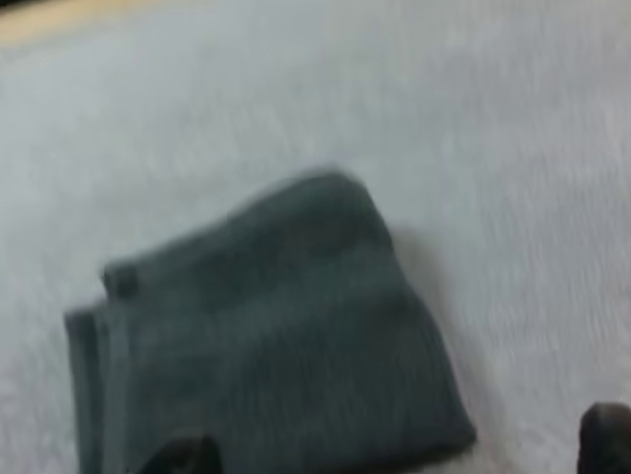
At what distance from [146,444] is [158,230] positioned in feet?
0.473

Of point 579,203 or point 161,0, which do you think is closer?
point 579,203

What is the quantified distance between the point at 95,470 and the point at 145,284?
8.6 cm

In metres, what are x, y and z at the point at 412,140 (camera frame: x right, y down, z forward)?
(0.049, -0.049, 0.478)

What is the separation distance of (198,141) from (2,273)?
0.411 feet

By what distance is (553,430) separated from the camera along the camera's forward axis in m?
0.333

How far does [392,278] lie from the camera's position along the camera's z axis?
0.379m

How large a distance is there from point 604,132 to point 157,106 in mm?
259

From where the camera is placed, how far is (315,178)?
0.428m

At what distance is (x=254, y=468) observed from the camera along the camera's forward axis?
32.9 centimetres

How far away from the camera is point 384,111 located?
1.649ft

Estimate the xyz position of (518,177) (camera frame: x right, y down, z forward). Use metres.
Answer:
(0.095, -0.028, 0.438)

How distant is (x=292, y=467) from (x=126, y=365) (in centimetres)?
9.6

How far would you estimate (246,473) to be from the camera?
12.95 inches

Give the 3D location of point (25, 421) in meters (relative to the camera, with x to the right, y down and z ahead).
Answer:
(-0.122, 0.078, 0.398)

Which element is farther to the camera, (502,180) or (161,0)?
(161,0)

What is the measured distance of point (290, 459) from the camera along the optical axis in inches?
12.91

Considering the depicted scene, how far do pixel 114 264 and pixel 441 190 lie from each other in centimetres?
16.2

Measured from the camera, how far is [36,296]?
45.6 cm

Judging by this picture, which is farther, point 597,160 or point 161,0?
point 161,0

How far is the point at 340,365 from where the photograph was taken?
0.355 metres
